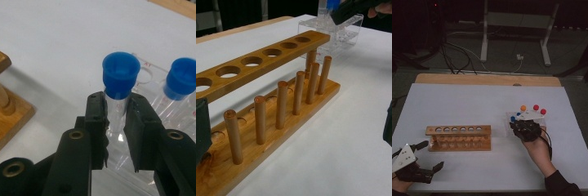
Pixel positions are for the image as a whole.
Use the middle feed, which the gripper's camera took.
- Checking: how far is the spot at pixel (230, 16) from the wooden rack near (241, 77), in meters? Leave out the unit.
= 2.453
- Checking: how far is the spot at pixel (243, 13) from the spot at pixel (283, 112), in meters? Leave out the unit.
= 2.548
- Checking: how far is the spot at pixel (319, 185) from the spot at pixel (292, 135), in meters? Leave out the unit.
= 0.066
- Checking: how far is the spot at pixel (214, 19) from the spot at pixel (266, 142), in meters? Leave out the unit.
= 1.900
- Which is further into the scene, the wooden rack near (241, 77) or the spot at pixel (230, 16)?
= spot at pixel (230, 16)
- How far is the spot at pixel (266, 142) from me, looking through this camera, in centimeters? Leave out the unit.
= 18.5
